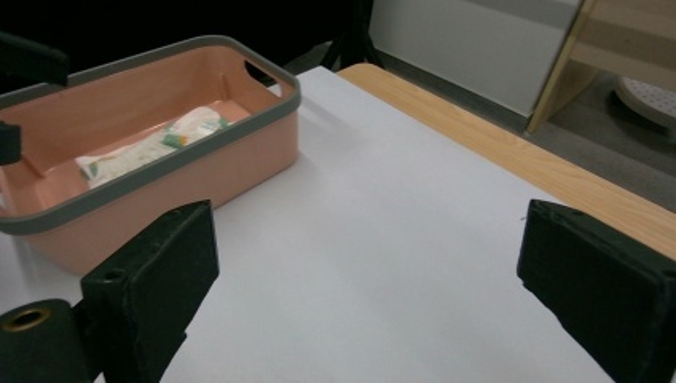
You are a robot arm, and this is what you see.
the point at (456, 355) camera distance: 24.7 cm
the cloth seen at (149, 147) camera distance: 37.0 cm
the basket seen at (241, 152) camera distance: 32.1 cm
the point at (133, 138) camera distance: 42.1 cm
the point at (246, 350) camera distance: 25.3 cm
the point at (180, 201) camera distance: 30.5 cm
